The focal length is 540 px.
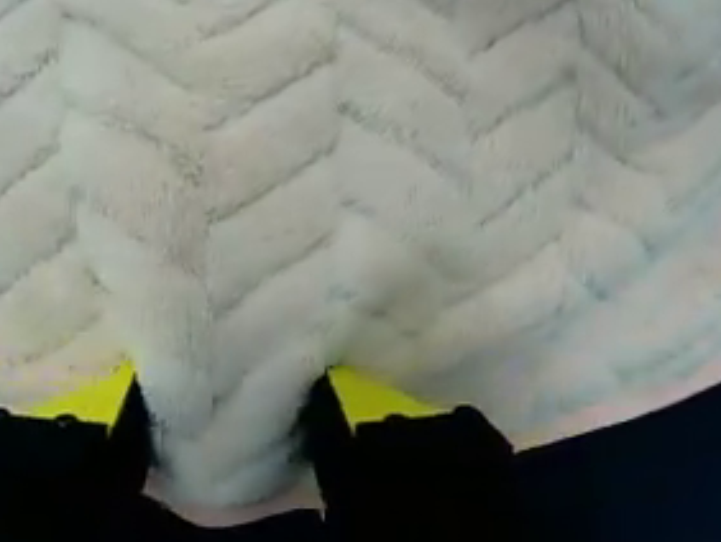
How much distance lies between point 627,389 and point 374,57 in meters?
0.106

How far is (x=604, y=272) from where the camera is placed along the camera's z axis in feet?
0.396

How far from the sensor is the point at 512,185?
0.361 ft

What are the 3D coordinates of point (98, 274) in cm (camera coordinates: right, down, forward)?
(-4.9, 0.2, 9.4)

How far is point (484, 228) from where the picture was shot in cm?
11.1

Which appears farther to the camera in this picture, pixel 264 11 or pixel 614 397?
pixel 614 397

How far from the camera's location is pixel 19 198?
8.7cm

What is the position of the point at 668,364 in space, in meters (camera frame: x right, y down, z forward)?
(0.085, 0.029, 0.130)

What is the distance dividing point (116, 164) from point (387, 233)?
0.175 ft

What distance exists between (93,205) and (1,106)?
0.089ft

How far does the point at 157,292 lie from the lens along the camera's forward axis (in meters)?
0.098

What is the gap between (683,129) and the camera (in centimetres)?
12.0

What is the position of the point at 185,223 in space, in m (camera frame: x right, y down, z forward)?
(-0.032, -0.008, 0.095)

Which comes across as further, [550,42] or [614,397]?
[614,397]

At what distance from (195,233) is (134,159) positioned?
0.058ft

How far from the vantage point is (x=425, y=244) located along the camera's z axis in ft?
0.357

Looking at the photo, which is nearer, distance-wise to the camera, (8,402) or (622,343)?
(8,402)

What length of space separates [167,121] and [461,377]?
82 mm

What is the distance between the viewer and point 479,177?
108 millimetres

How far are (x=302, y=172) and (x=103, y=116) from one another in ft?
0.127

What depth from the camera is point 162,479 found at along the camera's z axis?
10.7 cm
